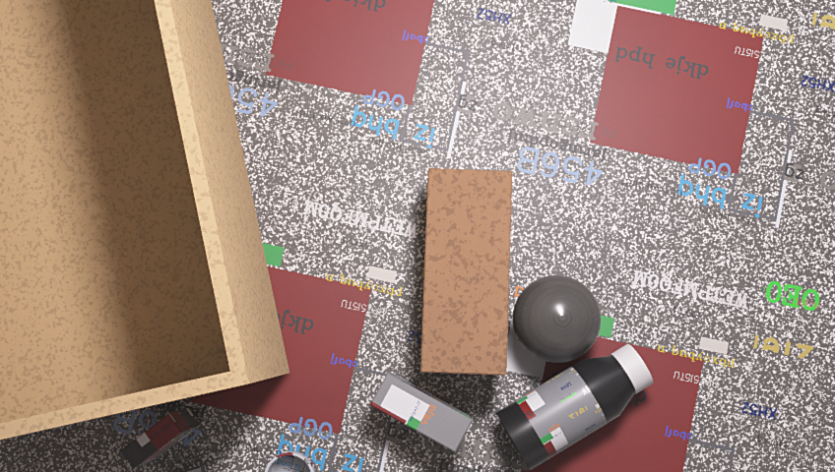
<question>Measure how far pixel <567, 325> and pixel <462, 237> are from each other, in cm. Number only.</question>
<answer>8.5</answer>
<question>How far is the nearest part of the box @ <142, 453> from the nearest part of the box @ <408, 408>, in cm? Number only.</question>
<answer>11.6</answer>
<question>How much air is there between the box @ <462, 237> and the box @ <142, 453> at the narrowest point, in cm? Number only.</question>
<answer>15.1</answer>
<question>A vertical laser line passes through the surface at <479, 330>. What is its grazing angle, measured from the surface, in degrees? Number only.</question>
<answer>90</answer>
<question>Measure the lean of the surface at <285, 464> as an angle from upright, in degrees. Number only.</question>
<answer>90</answer>
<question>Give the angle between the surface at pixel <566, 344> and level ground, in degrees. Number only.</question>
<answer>38</answer>
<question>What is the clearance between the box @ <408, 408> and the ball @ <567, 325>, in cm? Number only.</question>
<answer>5.6</answer>
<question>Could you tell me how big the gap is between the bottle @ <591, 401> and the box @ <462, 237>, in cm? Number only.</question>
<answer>1.9</answer>
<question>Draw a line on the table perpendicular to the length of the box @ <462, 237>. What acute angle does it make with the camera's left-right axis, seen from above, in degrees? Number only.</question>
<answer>2</answer>
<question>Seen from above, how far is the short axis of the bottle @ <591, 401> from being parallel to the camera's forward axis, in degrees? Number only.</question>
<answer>31</answer>
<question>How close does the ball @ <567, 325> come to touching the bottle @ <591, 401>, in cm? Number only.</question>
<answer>0.4</answer>
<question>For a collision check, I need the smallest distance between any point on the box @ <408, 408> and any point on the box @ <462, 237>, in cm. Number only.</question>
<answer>1.1</answer>
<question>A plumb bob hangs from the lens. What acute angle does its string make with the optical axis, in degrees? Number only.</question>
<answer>6</answer>
